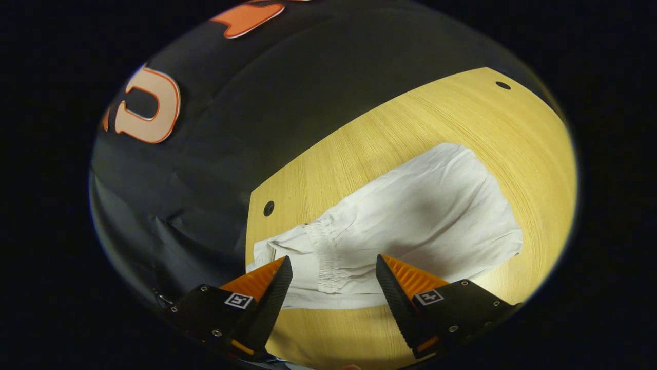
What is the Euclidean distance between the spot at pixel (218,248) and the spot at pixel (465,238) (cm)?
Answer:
82.9 cm
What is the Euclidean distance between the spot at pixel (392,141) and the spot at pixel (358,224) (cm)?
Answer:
21.9 cm
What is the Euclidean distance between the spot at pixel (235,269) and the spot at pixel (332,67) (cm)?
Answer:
89.1 cm
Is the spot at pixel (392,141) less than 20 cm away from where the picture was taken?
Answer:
No
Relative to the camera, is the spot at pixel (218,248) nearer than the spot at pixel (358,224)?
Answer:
No
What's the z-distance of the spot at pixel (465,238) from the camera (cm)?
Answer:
12.9 cm
